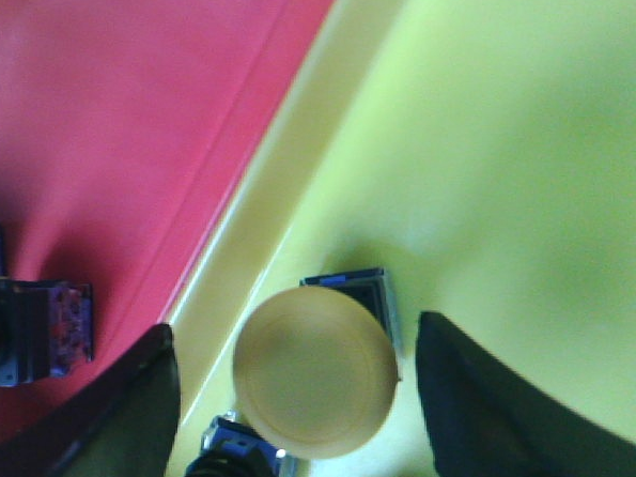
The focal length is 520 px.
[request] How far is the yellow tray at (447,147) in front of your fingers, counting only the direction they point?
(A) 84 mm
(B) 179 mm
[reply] A
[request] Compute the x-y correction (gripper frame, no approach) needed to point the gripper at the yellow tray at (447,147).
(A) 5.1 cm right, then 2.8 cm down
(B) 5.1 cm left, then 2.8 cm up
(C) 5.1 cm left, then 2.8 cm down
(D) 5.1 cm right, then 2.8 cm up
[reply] D
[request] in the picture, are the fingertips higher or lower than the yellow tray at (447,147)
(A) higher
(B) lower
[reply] B
